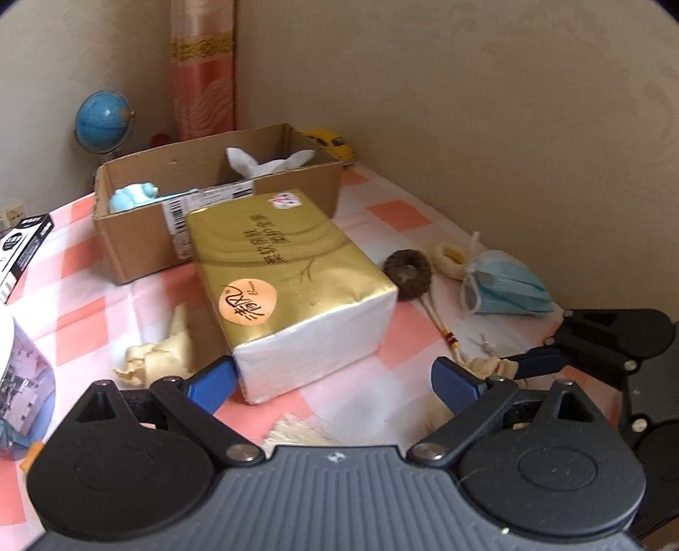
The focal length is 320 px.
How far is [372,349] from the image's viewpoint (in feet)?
0.69

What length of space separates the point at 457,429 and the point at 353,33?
1.631ft

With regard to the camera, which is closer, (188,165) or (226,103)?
(188,165)

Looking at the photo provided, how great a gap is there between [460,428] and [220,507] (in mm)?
56

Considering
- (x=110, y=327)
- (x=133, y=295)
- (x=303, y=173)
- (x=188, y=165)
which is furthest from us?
(x=188, y=165)

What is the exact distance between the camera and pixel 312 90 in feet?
1.60

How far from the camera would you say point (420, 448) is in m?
0.06

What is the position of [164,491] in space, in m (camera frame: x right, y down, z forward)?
(-0.032, 0.039, 0.044)

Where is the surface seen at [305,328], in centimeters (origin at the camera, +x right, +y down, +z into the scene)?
(-1.5, 2.1, 15.2)

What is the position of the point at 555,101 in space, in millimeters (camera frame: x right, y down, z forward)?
(203, -170, 203)

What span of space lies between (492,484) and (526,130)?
0.32m

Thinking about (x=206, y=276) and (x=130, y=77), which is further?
(x=130, y=77)

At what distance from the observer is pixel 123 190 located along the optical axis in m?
0.25

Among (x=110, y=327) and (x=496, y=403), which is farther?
(x=110, y=327)

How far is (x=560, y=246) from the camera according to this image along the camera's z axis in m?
0.26

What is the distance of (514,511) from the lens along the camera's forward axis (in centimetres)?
3.8

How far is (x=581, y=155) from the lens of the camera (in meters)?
0.20

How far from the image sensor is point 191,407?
77mm

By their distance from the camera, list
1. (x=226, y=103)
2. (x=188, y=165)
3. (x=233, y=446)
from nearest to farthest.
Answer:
(x=233, y=446)
(x=188, y=165)
(x=226, y=103)

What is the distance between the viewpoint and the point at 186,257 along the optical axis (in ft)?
0.84

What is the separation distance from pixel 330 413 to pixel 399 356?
2.55 inches

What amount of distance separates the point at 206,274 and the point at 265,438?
10.0cm

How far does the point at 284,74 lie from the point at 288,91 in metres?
0.04
